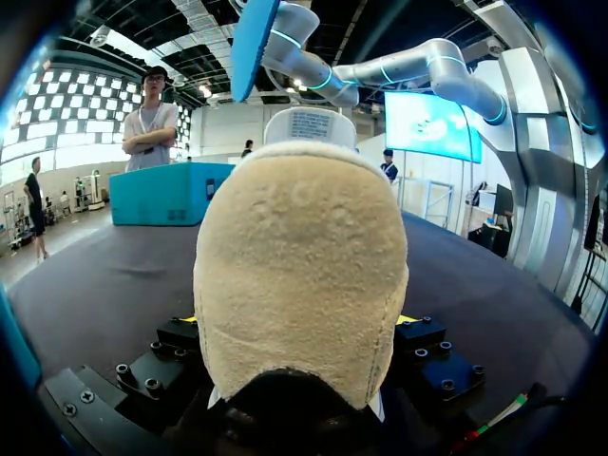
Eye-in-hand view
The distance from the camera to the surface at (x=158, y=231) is 13.7 inches.
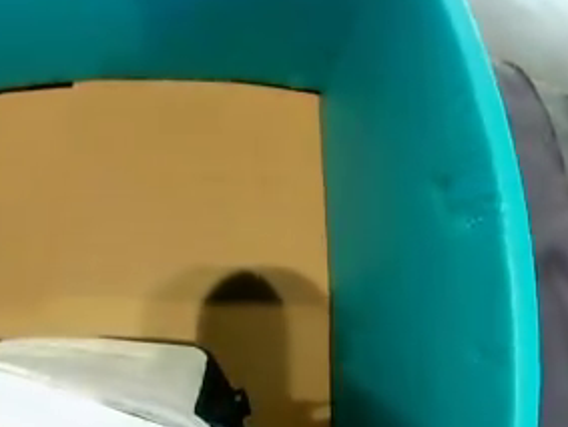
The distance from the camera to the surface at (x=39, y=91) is 8.5 inches.
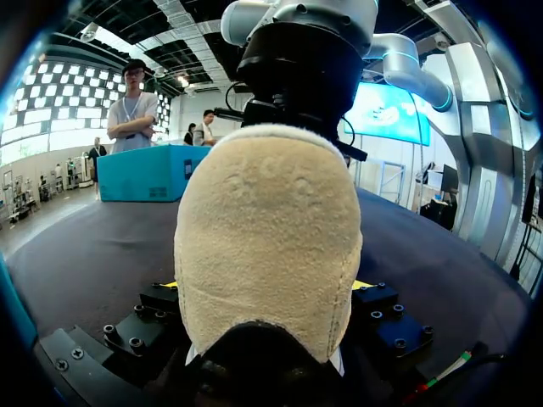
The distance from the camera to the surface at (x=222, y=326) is 1.7 inches.
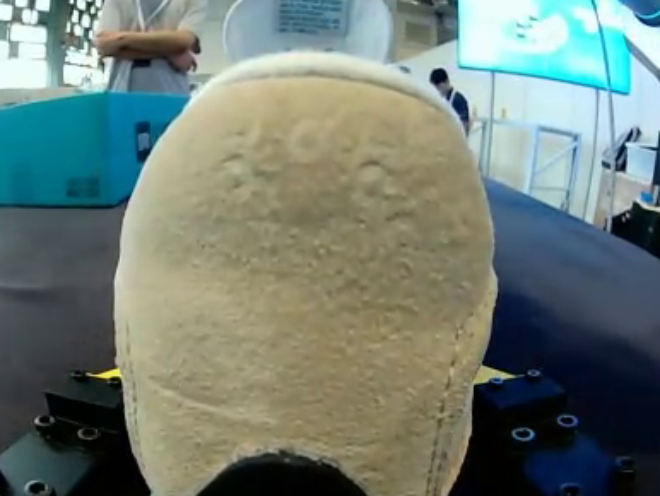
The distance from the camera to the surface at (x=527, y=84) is 113.4 inches.
